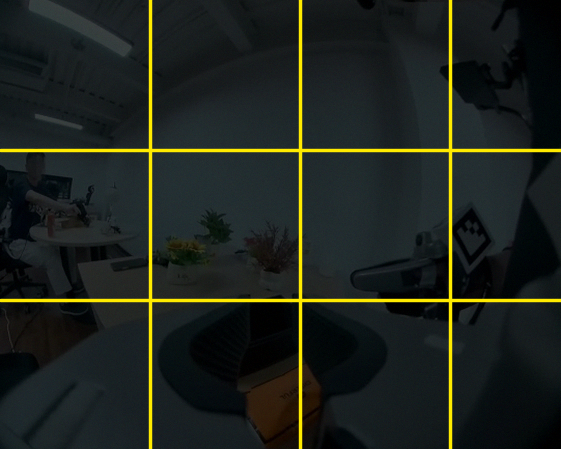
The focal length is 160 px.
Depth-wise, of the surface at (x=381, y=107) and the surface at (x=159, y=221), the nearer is the surface at (x=381, y=107).
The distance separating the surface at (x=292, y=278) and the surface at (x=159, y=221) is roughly 178 centimetres.
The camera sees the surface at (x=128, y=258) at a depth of 57 centimetres.
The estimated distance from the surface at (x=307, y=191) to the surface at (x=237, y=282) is 72 centimetres.
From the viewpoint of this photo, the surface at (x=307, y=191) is 104 centimetres away.
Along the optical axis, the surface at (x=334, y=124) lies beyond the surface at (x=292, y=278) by 18 centimetres.
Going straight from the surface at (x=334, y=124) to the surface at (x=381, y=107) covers 37 centimetres.
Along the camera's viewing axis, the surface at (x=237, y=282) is 65 centimetres out.
